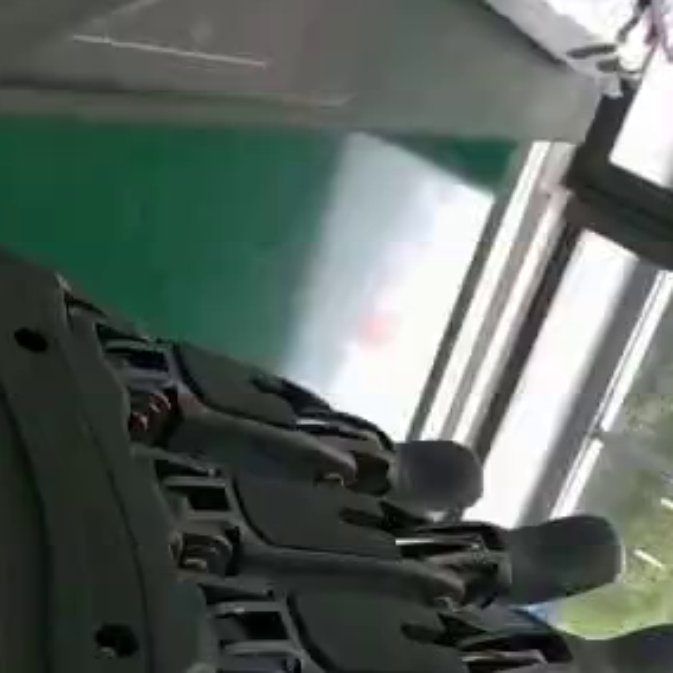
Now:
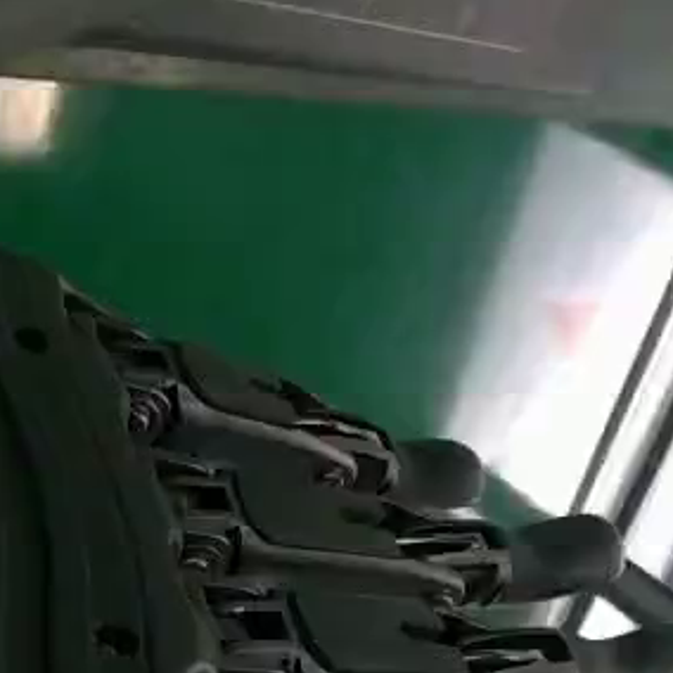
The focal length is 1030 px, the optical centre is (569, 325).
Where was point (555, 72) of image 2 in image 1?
[305, 85]
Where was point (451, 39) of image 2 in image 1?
[184, 54]
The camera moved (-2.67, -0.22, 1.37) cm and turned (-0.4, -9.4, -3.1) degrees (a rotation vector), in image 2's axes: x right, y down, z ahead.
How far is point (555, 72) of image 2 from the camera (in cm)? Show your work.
Same point in image 1: (305, 85)
Lens distortion: small
Corrected for the turn = (305, 85) rotated by (0.4, 9.4, 3.1) degrees = (492, 75)
Parallax in x = 492 - 555 = -63 px
Pixels from centre = 492 - 569 = -77 px
Depth = (focal length × move right - pixels from centre × move ahead) / parallax = (1030 × (-2.67) - (-77) × 1.37) / (-63) = (-2750.1 - (-105.49)) / (-63) = -2644.61 / (-63) = 42.0 cm
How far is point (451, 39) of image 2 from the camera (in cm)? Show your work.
Same point in image 1: (184, 54)
Lens distortion: small
Corrected for the turn = (184, 54) rotated by (0.4, 9.4, 3.1) degrees = (381, 43)
Parallax in x = 381 - 451 = -70 px
Pixels from centre = 381 - 569 = -188 px
Depth = (focal length × move right - pixels from centre × move ahead) / parallax = (1030 × (-2.67) - (-188) × 1.37) / (-70) = (-2750.1 - (-257.56)) / (-70) = -2492.54 / (-70) = 35.6 cm
